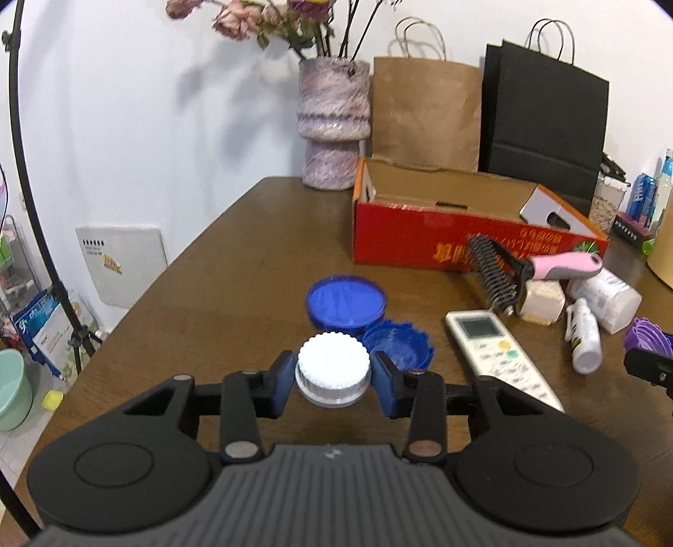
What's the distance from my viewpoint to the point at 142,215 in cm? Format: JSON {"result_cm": 76.5}
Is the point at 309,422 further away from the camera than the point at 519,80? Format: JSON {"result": false}
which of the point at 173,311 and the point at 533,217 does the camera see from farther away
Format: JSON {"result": "point at 533,217"}
